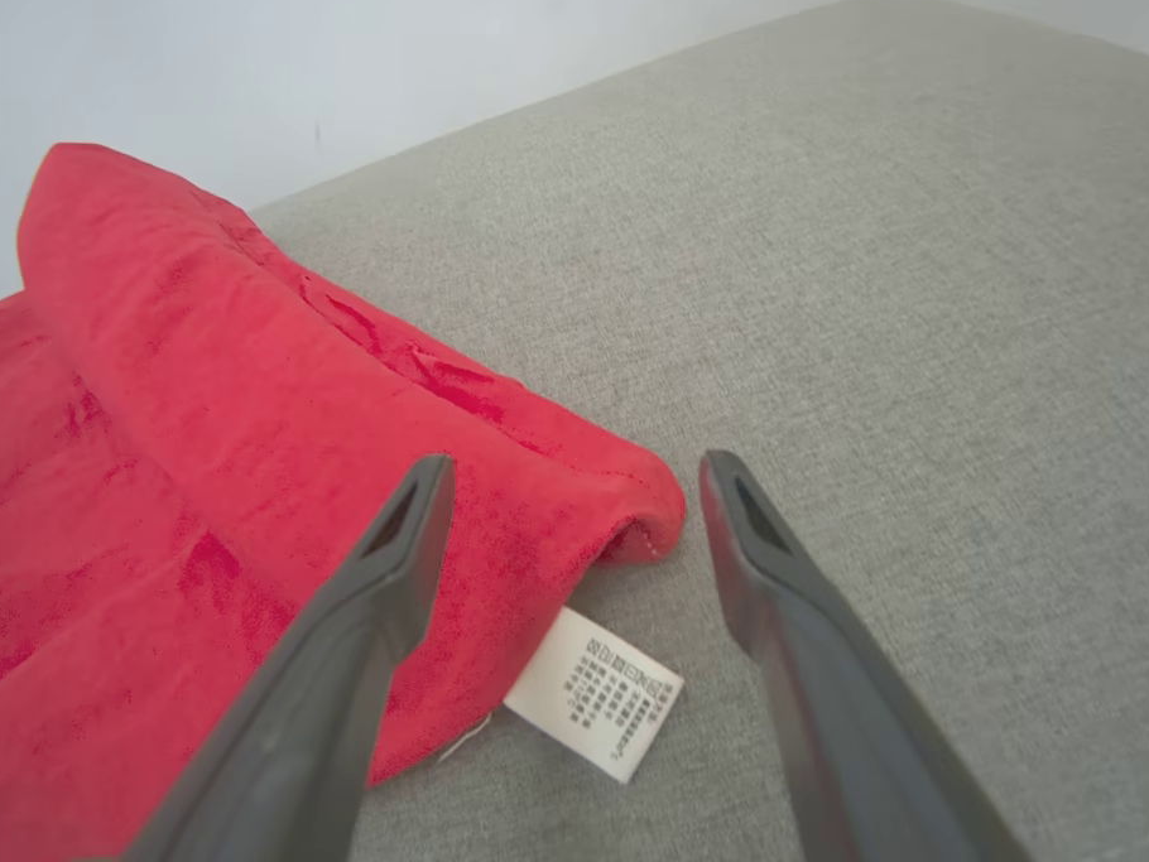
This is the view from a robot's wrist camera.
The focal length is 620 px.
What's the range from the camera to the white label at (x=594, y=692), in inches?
5.4 in.

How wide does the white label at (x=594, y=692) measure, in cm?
3.4 cm.

